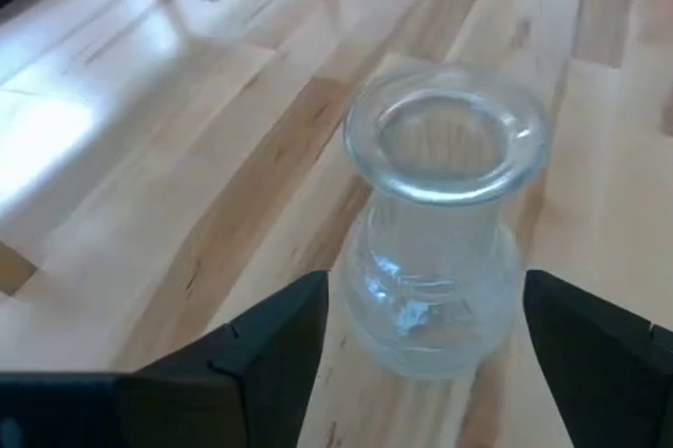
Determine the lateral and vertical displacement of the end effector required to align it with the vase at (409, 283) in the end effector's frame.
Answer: 3 mm to the left and 39 mm down
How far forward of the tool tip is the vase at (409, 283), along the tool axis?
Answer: 75 mm
